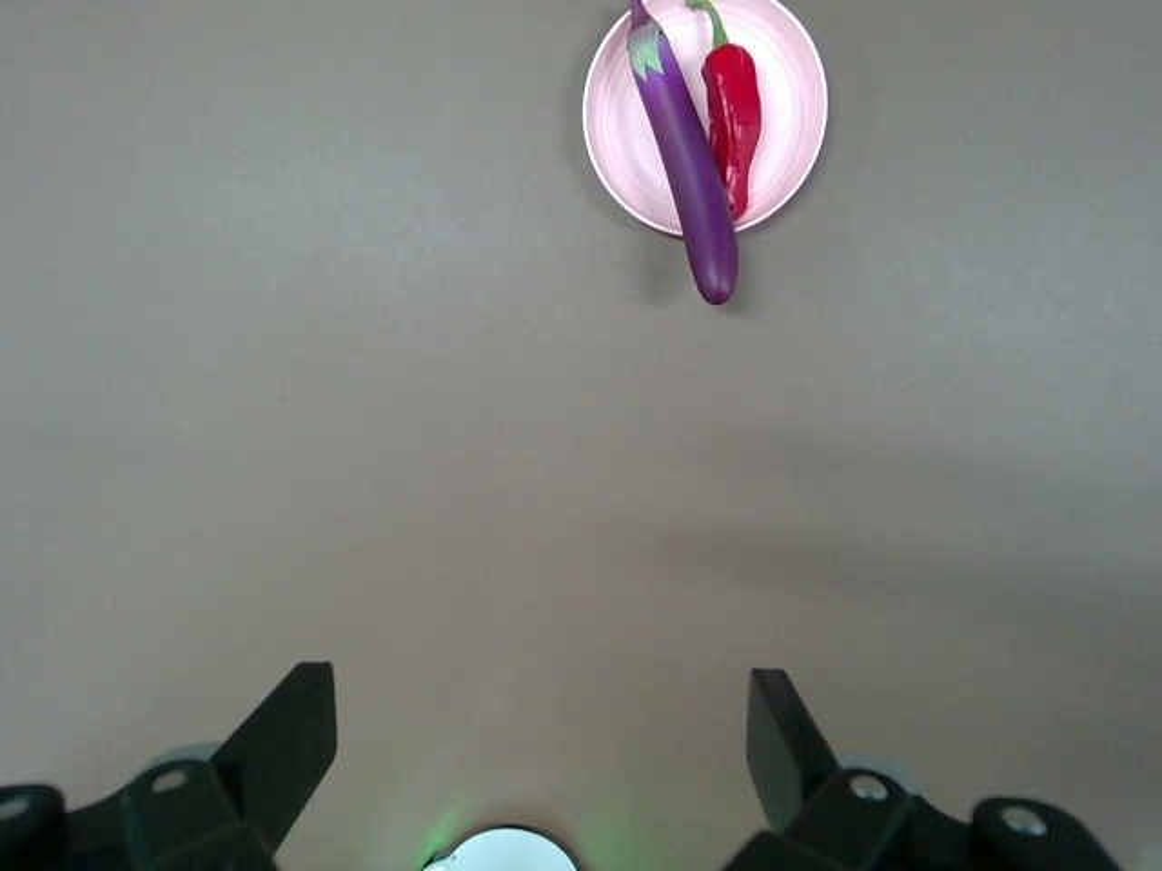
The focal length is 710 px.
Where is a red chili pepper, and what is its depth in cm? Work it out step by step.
Position in the image: (728, 71)
Edge pixels: (711, 110), (759, 102)
Size in the image = √((759 - 711)² + (110 - 102)²) = 49 px
Physical size ≈ 3.8 cm
Distance = focal length · physical size / size in the image = 710 · 3.8 / 49 = 55.1 cm
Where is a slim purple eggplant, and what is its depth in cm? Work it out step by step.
Position in the image: (687, 158)
Edge pixels: (661, 157), (708, 143)
Size in the image = √((708 - 661)² + (157 - 143)²) = 49 px
Physical size ≈ 3.8 cm
Distance = focal length · physical size / size in the image = 710 · 3.8 / 49 = 55.1 cm
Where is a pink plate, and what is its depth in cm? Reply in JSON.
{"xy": [792, 82], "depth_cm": 57.5}
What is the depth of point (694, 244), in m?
0.556
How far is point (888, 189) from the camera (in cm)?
59.9
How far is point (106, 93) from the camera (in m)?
0.611
